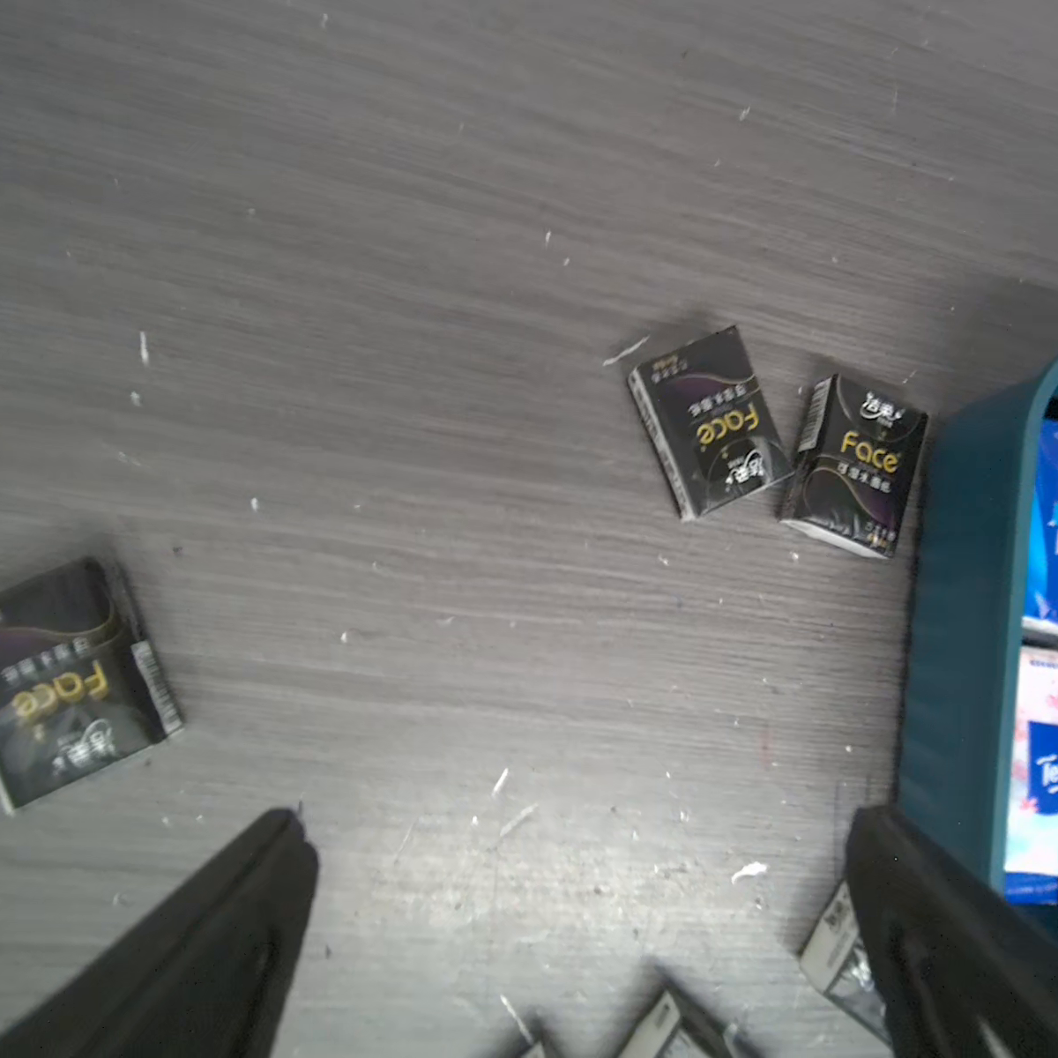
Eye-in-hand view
Input: open gripper how much for the black pocket tissues @ (710, 426)?
Output: roughly 4.9 cm
Input: how far away is the black pocket tissues @ (710, 426) from the table @ (348, 274)
Output: roughly 15.6 cm
Input: Please tell me the depth of the table @ (348, 274) as seen from the camera.
Output: roughly 23.7 cm
